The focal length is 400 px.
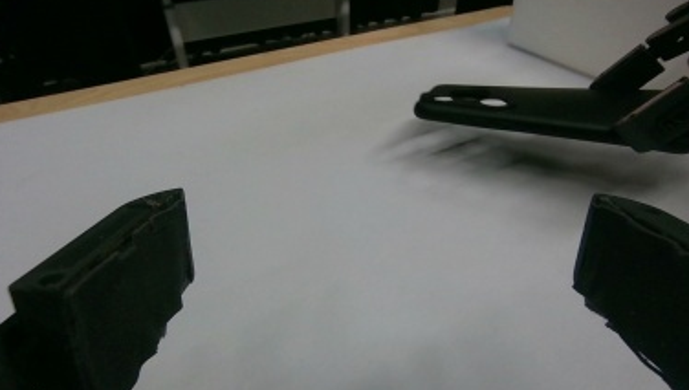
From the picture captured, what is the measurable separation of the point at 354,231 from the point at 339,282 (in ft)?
0.129

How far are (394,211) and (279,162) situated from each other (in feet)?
0.323

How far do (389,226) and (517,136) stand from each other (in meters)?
0.154

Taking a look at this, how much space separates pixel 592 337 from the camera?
186 millimetres

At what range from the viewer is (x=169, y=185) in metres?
0.276

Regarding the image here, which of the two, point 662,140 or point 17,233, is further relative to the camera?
point 17,233

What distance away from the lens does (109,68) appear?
1563 mm

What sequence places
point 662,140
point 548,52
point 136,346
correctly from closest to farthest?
point 136,346, point 662,140, point 548,52

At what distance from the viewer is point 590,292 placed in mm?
87

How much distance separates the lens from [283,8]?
1711mm

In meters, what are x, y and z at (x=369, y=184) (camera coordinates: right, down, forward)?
(0.017, -0.008, 0.277)

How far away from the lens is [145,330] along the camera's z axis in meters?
0.074

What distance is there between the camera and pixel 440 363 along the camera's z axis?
0.581 ft

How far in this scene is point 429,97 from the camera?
30.8 centimetres

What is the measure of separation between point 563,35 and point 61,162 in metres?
0.484

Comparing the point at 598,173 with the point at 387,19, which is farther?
the point at 387,19

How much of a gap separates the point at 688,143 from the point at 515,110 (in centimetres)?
9.8

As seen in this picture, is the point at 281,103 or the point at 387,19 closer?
the point at 281,103

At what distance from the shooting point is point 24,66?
1571 millimetres

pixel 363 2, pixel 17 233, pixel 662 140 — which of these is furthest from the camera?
pixel 363 2

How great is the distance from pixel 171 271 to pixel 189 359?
11.8 centimetres

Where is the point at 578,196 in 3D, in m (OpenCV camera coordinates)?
(0.157, 0.001, 0.266)

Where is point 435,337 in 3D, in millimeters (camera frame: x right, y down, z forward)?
(42, 67, 186)
